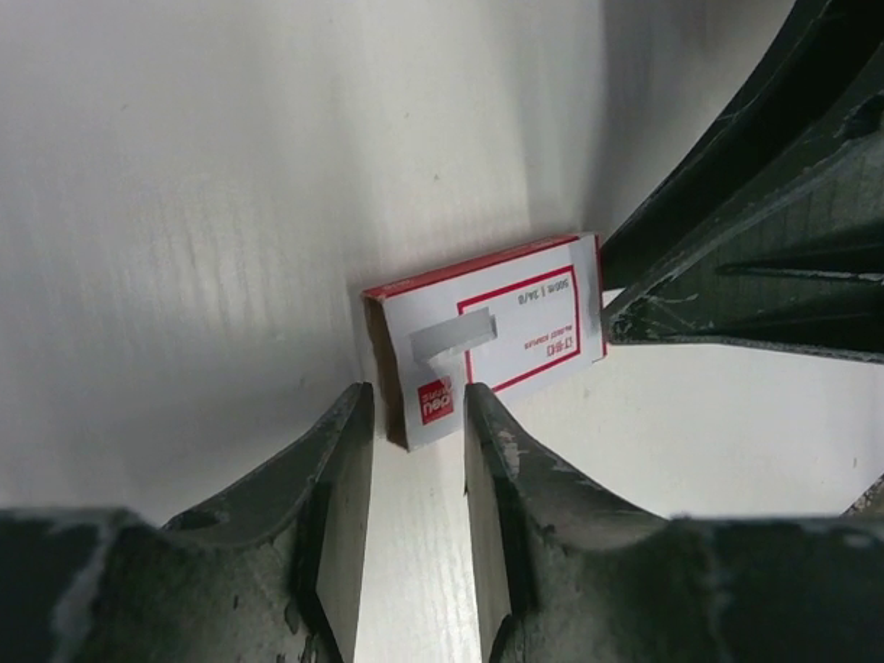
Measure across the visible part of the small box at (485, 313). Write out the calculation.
True size ≈ 3.8 cm
Edge pixels: (470, 261), (510, 399)
Size in pixels = √((510 - 470)² + (399 - 261)²) = 144 px
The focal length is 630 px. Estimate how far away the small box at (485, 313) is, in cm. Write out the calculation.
Distance = focal length · true size / size in pixels = 630 · 3.8 / 144 = 16.6 cm
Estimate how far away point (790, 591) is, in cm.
3.1
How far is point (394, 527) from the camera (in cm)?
16.5
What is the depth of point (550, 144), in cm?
17.9
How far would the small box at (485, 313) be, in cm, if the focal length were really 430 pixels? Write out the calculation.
Distance = focal length · true size / size in pixels = 430 · 3.8 / 144 = 11.3 cm
